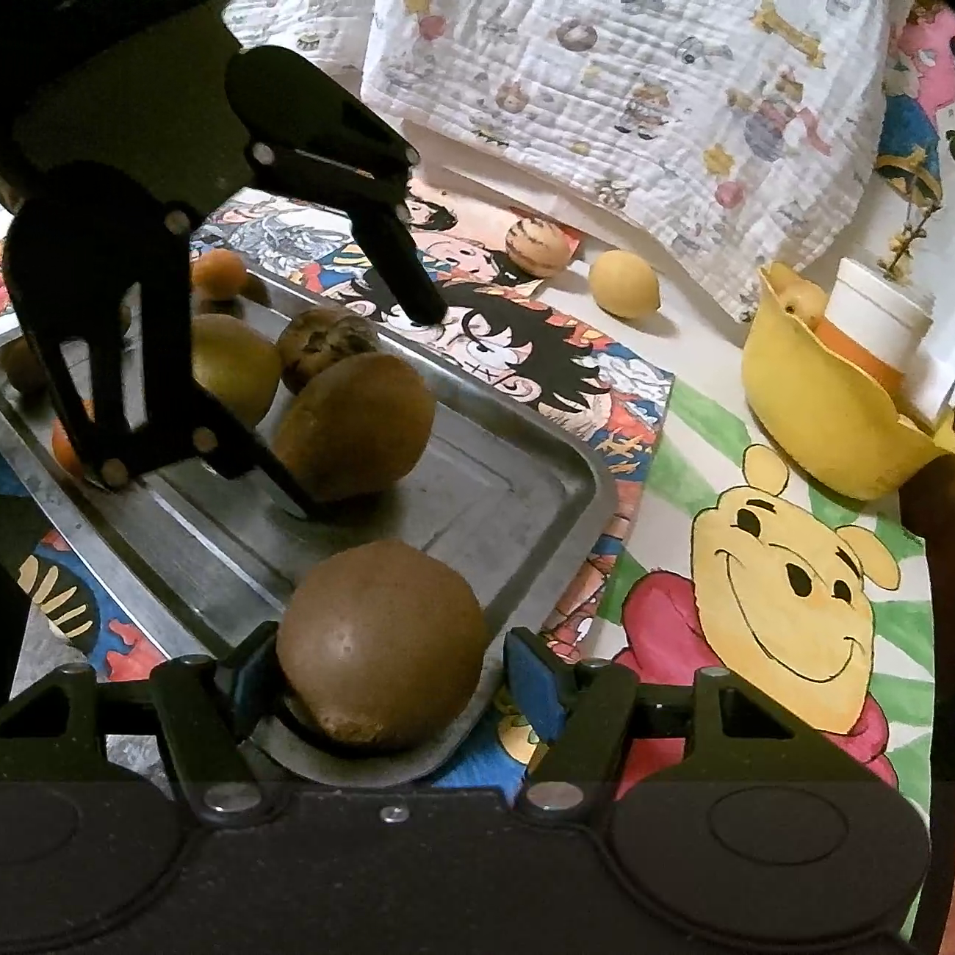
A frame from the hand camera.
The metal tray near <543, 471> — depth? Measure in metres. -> Somewhere near 0.261 m.
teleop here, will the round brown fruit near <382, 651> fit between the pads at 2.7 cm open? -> No.
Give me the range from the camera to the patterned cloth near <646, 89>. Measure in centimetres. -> The camera is 33.1 cm from the patterned cloth near <646, 89>.
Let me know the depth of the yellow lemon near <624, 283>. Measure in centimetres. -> 38.9 cm or so.
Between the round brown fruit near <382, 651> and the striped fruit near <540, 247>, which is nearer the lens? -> The round brown fruit, it seems.
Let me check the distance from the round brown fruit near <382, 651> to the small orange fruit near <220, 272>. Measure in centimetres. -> Looks like 28.0 cm.
